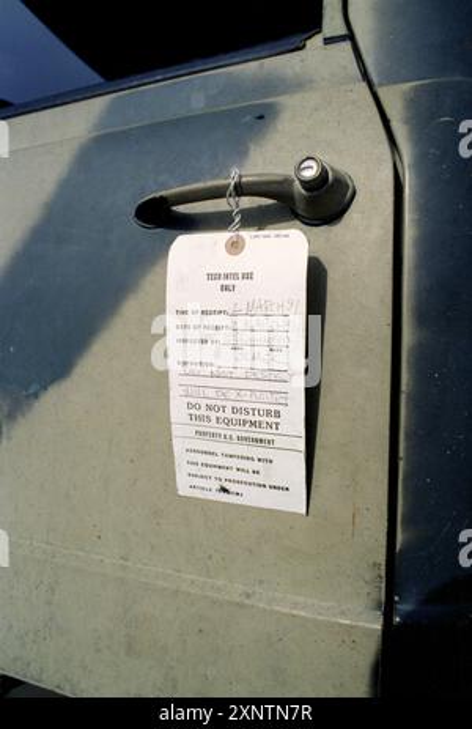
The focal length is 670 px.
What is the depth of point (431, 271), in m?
0.463
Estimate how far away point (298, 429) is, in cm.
49.1
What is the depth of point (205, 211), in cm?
53.9
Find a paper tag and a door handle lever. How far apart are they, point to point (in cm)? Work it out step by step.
Paper tag: at (239, 366), depth ≈ 51.2 cm
Door handle lever: at (290, 191), depth ≈ 48.5 cm
Difference across the image ≈ 13.2 cm
Depth difference = 51.2 - 48.5 = 2.7 cm
Straight-line distance = √(difference across the image² + depth difference²) = √(13.2² + 2.7²) = 13.5 cm
